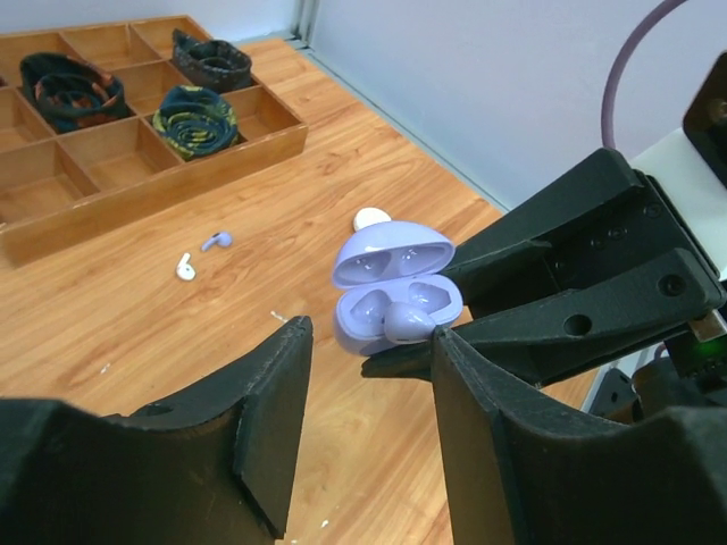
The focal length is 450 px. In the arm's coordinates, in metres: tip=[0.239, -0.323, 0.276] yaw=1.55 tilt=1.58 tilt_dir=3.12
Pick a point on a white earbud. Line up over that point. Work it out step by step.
White earbud: pixel (184, 267)
Going straight down, the gripper lands at: (365, 336)
Error right in the picture ≈ -0.119 m
Error up in the picture ≈ 0.200 m
Picture right, in the arm's axes = (cos(yaw), sin(yaw)) = (cos(1.55), sin(1.55)) = (0.021, 1.000)
Picture up, in the arm's axes = (-sin(yaw), cos(yaw)) = (-1.000, 0.021)
Move = error right × picture right + error up × picture up = -0.119 × (0.021, 1.000) + 0.200 × (-1.000, 0.021) = (-0.202, -0.115) m
New position = tip + move = (0.239, -0.323) + (-0.202, -0.115) = (0.037, -0.438) m
Distance to move = √((-0.202)² + (-0.115)²) = 0.232 m
Lined up before moving (within 0.02 m)? 0.232 ≥ 0.02, so no
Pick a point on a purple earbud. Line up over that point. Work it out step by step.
Purple earbud: pixel (217, 239)
Going straight down, the gripper lands at: (365, 336)
Error right in the picture ≈ -0.098 m
Error up in the picture ≈ 0.244 m
Picture right, in the arm's axes = (cos(yaw), sin(yaw)) = (cos(1.55), sin(1.55)) = (0.021, 1.000)
Picture up, in the arm's axes = (-sin(yaw), cos(yaw)) = (-1.000, 0.021)
Move = error right × picture right + error up × picture up = -0.098 × (0.021, 1.000) + 0.244 × (-1.000, 0.021) = (-0.246, -0.093) m
New position = tip + move = (0.239, -0.323) + (-0.246, -0.093) = (-0.007, -0.416) m
Distance to move = √((-0.246)² + (-0.093)²) = 0.263 m
Lined up before moving (within 0.02 m)? 0.263 ≥ 0.02, so no
